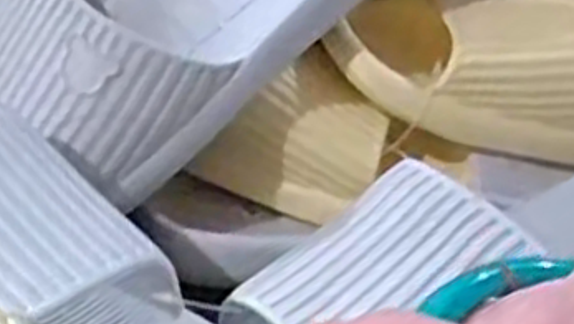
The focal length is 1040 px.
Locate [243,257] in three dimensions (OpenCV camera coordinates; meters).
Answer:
(-0.018, 0.040, 0.442)

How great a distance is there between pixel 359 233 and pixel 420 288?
30mm

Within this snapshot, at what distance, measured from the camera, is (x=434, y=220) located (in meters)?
0.381

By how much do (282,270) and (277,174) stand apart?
0.086m

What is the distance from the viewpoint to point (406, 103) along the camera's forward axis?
45.5 centimetres

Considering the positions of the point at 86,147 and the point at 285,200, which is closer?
the point at 86,147

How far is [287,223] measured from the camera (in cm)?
48.2

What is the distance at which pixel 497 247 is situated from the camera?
369mm

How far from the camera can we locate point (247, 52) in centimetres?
41.8

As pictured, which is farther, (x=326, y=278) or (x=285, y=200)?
(x=285, y=200)

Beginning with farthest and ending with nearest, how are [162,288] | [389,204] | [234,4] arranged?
[234,4] → [389,204] → [162,288]

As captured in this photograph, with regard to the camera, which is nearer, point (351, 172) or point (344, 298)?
point (344, 298)

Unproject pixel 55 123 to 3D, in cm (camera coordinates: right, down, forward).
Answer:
(-9.0, -1.5, 39.6)

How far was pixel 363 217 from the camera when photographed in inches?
15.36

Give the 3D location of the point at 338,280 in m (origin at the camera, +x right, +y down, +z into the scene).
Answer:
(0.018, 0.042, 0.376)

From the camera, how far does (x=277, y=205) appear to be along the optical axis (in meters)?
0.472

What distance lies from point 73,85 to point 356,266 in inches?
4.98

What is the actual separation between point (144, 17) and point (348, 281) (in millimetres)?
158

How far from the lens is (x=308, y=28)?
0.436 metres

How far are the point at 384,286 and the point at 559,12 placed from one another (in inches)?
6.84

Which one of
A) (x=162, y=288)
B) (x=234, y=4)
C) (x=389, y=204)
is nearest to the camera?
(x=162, y=288)

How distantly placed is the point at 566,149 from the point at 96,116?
217 mm

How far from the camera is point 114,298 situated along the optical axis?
0.352m
